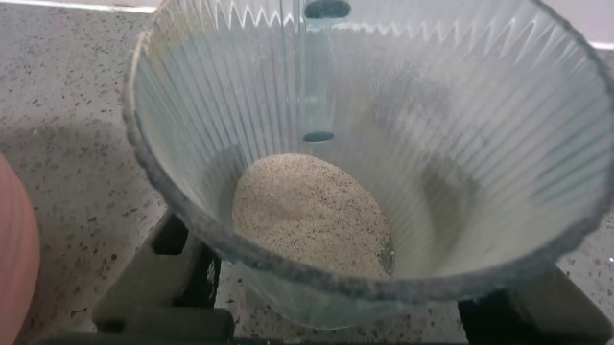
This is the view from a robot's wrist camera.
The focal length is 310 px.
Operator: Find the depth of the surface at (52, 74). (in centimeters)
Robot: about 20.7 cm
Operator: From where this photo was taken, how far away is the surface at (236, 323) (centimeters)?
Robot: about 12.7 cm
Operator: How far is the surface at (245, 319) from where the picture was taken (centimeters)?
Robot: about 12.8 cm
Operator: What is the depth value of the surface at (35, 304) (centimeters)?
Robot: about 13.0 cm
